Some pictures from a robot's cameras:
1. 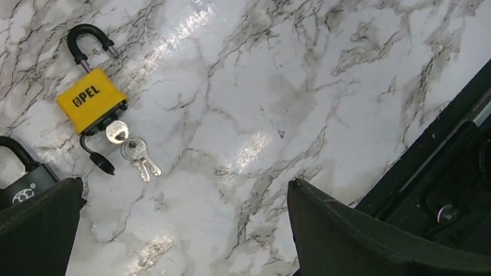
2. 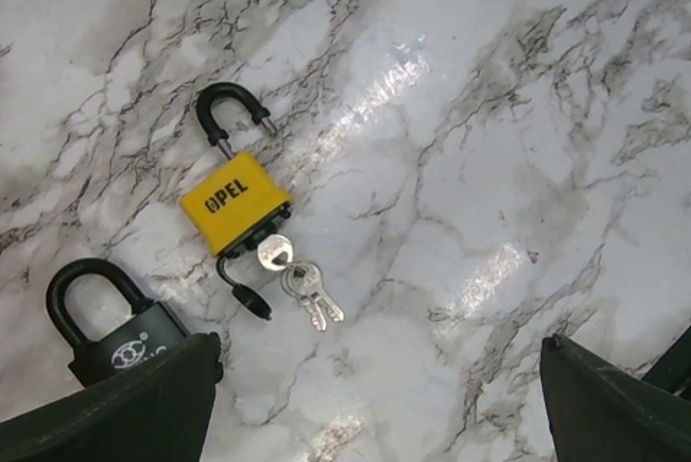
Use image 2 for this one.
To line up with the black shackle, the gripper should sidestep left.
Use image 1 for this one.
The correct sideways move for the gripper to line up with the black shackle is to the left.
